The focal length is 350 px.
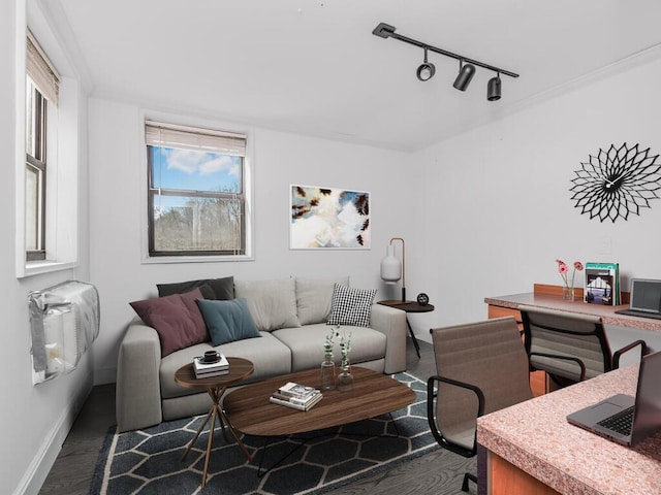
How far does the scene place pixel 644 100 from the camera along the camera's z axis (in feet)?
8.46

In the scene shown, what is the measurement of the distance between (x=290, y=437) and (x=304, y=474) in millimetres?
388

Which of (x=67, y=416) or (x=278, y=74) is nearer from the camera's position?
(x=67, y=416)

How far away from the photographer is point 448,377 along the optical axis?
156 centimetres

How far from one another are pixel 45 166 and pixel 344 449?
274 cm

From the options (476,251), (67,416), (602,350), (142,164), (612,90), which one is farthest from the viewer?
(476,251)

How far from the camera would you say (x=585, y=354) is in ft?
6.14

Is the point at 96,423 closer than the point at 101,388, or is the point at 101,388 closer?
the point at 96,423

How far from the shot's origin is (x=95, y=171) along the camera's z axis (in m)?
3.13

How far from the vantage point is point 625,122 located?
8.82ft

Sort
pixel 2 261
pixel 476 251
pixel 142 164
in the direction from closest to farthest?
1. pixel 2 261
2. pixel 142 164
3. pixel 476 251

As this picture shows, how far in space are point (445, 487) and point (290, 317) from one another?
2.05 meters

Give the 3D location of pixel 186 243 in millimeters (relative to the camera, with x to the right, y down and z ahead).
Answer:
(-1481, -37, 3615)

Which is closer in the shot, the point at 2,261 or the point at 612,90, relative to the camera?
the point at 2,261

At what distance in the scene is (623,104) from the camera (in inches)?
106

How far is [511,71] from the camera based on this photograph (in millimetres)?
2740

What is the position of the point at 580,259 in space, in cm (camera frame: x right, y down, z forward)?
(211, 10, 297)

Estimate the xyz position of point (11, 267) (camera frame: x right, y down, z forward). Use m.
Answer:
(-1.39, 0.09, 1.53)

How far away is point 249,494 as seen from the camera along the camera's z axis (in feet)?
5.76

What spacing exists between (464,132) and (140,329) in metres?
3.84

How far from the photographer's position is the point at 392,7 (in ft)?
6.57

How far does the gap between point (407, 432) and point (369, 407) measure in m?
0.52

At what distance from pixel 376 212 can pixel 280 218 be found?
4.35ft
